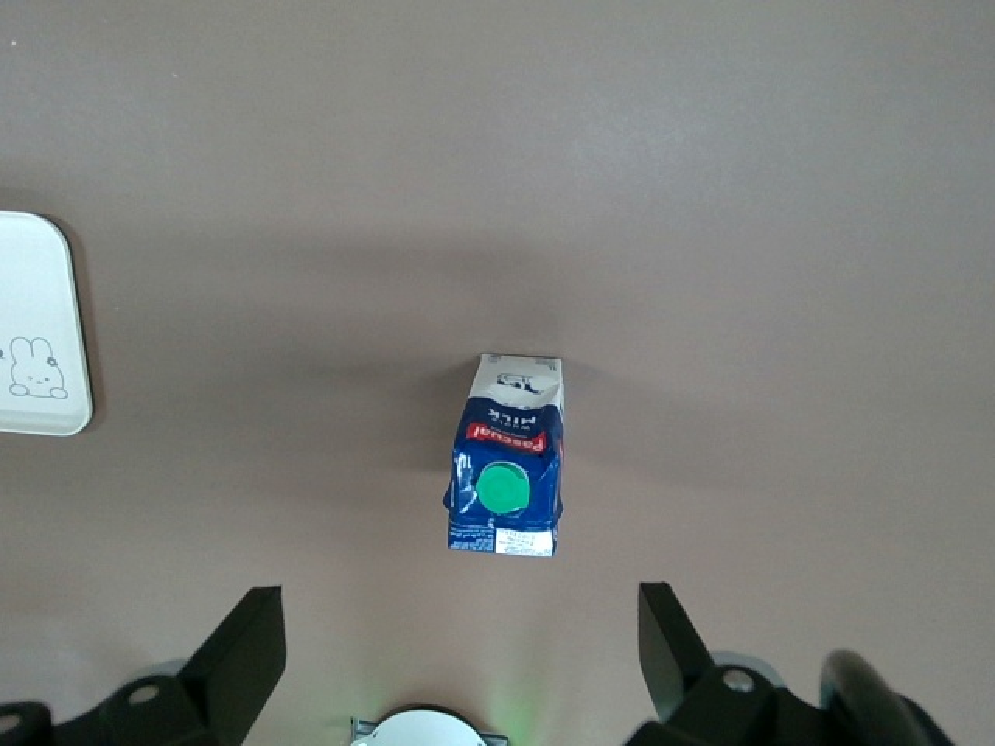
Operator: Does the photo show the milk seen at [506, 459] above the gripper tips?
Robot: Yes.
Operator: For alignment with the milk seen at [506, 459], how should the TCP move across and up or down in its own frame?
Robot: The gripper should go 1.6 centimetres right and 2.0 centimetres down.
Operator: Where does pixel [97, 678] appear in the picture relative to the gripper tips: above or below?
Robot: In the picture, pixel [97, 678] is below the gripper tips.
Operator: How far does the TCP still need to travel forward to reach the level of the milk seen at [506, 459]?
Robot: That'd be 22.4 centimetres.
